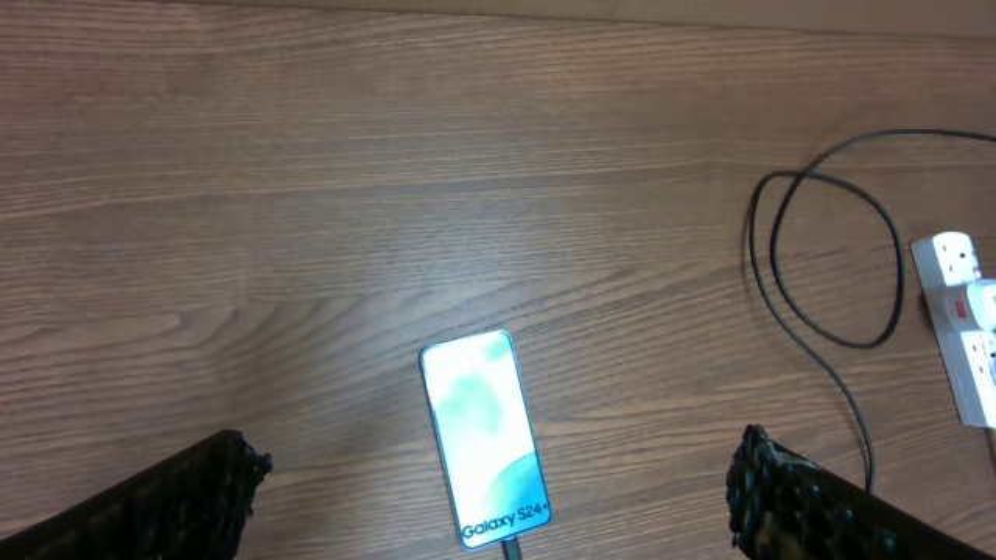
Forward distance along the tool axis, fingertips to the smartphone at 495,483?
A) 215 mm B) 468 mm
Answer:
A) 215 mm
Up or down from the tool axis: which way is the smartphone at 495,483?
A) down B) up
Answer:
A) down
